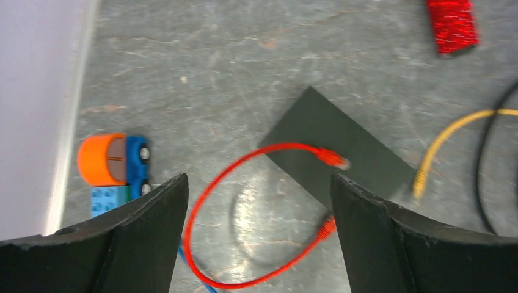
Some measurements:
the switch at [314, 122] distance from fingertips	18 cm
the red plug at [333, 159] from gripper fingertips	17 cm
